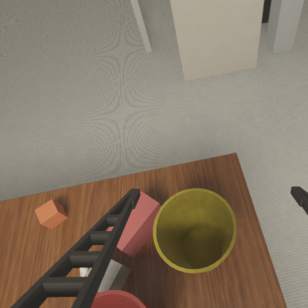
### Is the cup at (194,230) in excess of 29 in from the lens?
nope

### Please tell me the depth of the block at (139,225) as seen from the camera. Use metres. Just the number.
0.290

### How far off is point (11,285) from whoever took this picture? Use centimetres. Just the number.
33.9

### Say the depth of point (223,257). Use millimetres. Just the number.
200

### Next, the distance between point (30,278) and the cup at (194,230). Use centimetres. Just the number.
21.2

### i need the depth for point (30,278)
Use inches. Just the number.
13.2

